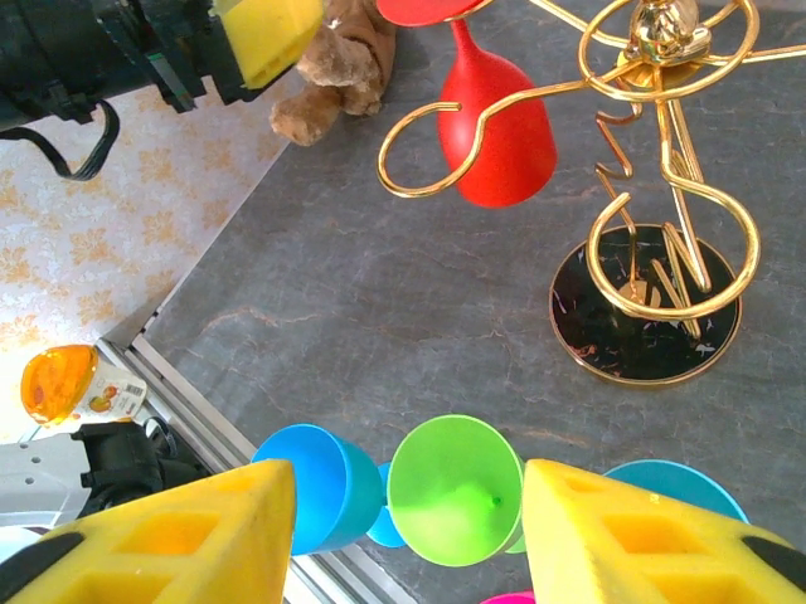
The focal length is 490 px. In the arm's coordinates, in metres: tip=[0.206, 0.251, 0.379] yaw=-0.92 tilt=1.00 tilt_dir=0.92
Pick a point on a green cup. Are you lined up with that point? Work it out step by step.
Green cup: pixel (455, 491)
Where the gripper would land if it went straight down: (586, 539)
Gap right in the image ≈ -0.079 m
Gap up in the image ≈ 0.031 m
Image right, in the arm's axes = (cos(yaw), sin(yaw)) = (cos(-0.92), sin(-0.92)) = (0.606, -0.796)
Image up, in the arm's axes = (-sin(yaw), cos(yaw)) = (0.796, 0.606)
Move = gap right × image right + gap up × image up = -0.079 × (0.606, -0.796) + 0.031 × (0.796, 0.606) = (-0.023, 0.082) m
New position = tip + move = (0.206, 0.251) + (-0.023, 0.082) = (0.183, 0.333) m
Length of the move = √((-0.023)² + 0.082²) = 0.085 m
Lined up (within 0.02 m)? 0.085 ≥ 0.02, so no
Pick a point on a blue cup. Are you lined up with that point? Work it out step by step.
Blue cup: pixel (336, 478)
Where the gripper would land if it went straight down: (586, 539)
Gap right in the image ≈ -0.169 m
Gap up in the image ≈ 0.042 m
Image right, in the arm's axes = (cos(yaw), sin(yaw)) = (cos(-0.92), sin(-0.92)) = (0.606, -0.796)
Image up, in the arm's axes = (-sin(yaw), cos(yaw)) = (0.796, 0.606)
Move = gap right × image right + gap up × image up = -0.169 × (0.606, -0.796) + 0.042 × (0.796, 0.606) = (-0.069, 0.160) m
New position = tip + move = (0.206, 0.251) + (-0.069, 0.160) = (0.137, 0.411) m
Length of the move = √((-0.069)² + 0.160²) = 0.174 m
Lined up (within 0.02 m)? 0.174 ≥ 0.02, so no
